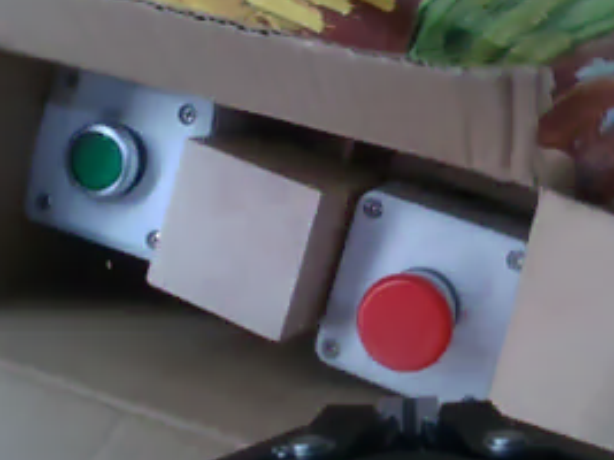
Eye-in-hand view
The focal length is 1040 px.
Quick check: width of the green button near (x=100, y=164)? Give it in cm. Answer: 2.1 cm
